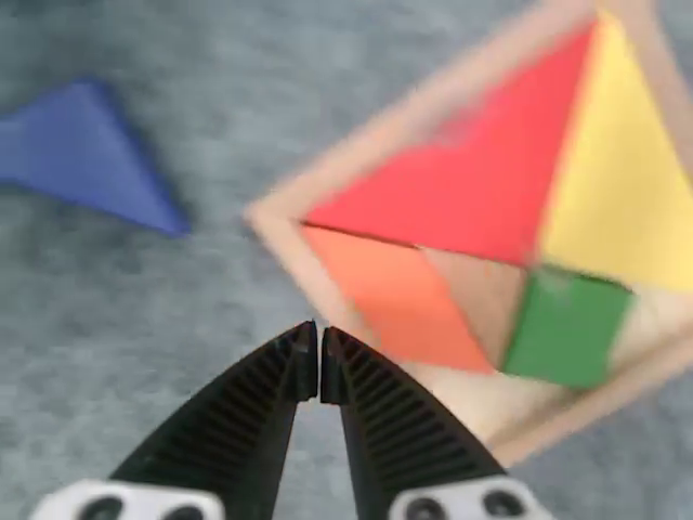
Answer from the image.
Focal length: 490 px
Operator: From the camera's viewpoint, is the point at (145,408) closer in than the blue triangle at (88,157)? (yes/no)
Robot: no
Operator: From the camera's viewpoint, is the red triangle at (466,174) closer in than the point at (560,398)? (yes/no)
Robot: yes
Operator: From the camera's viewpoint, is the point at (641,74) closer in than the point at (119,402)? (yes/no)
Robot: yes
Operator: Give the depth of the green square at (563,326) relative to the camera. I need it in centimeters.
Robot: 15.7 cm
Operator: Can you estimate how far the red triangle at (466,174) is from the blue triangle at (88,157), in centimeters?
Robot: 10.5 cm
